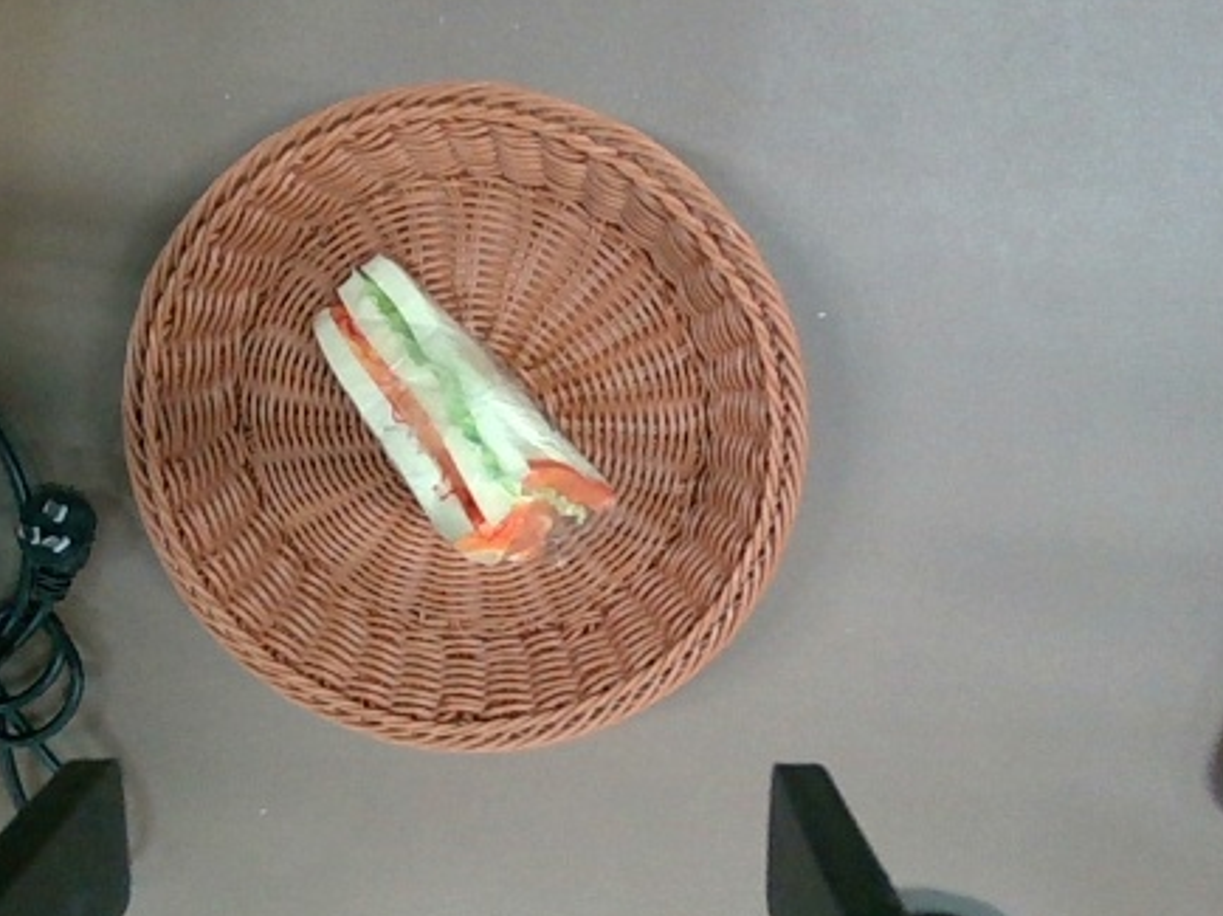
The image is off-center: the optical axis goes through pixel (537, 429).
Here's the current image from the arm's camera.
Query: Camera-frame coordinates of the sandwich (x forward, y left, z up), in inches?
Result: 16.3, 1.3, 0.3
